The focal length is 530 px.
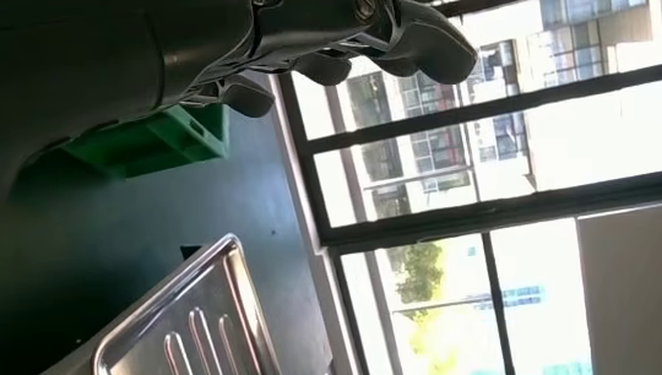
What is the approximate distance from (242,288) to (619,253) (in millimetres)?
1958

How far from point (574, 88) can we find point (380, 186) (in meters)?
0.90

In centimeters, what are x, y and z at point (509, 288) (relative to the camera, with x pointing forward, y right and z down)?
(243.0, 82.6, 47.0)

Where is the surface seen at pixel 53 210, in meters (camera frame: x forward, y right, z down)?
(0.394, -0.207, 0.017)

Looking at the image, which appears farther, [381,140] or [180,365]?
[381,140]

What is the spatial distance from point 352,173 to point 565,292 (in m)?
1.11

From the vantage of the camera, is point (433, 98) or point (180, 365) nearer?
point (180, 365)

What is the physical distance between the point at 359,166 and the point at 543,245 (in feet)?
2.95

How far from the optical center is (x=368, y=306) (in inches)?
103.14

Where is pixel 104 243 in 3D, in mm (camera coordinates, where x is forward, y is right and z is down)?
(443, -190, 47)

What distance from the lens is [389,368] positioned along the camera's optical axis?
8.720 ft

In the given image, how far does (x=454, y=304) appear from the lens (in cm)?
251.1

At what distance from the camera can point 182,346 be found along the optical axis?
40.9cm

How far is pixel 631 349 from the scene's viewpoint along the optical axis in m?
2.09

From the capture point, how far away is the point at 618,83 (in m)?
2.12

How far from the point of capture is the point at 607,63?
211.6cm

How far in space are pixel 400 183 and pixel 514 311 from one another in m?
0.81

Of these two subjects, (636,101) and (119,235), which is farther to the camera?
(636,101)

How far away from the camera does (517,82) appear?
2211mm

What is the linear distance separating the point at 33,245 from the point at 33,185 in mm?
46

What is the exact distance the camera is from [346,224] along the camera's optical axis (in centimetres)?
251.5
